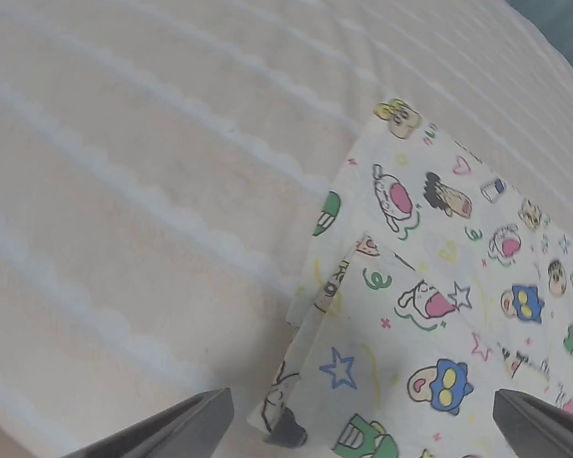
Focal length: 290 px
For this photo, is point (523, 241) or point (234, 266) closer to the camera?
Answer: point (234, 266)
For this photo, is point (367, 456) or point (167, 89) closer to the camera?
Answer: point (367, 456)
For this photo, is point (493, 352) or point (148, 35) closer to the camera?
Answer: point (493, 352)
Depth to point (169, 310), please.
Answer: about 162 millimetres
Not the pixel distance, the real one: how far is point (523, 241) from point (234, 266)?
Answer: about 298 millimetres
What's the 3D distance point (493, 352) to point (167, 89)?
Answer: about 340 millimetres
How far is point (367, 456) away from point (148, 35)?
Answer: about 374 millimetres
